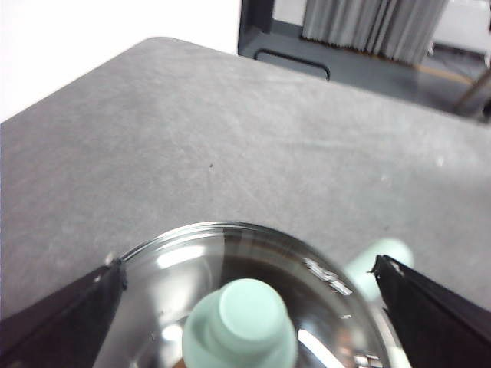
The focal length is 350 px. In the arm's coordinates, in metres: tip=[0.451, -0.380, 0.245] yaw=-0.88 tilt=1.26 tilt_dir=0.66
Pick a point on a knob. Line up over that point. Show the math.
Knob: pixel (244, 325)
Where the gripper would land: (250, 305)
Error right in the picture: about -0.002 m
Error up in the picture: about -0.007 m
Picture right, in the arm's axes = (cos(yaw), sin(yaw)) = (cos(-0.88), sin(-0.88)) = (0.637, -0.771)
Picture up, in the arm's axes = (-sin(yaw), cos(yaw)) = (0.771, 0.637)
Move = error right * picture right + error up * picture up = -0.002 * (0.637, -0.771) + (-0.007) * (0.771, 0.637) = (-0.007, -0.003) m
New position = tip + move = (0.451, -0.380) + (-0.007, -0.003) = (0.444, -0.383) m
Length of the move = sqrt((-0.007)^2 + (-0.003)^2) = 0.008 m
Lined up to begin with (within 0.02 m)? 0.008 < 0.02, so yes
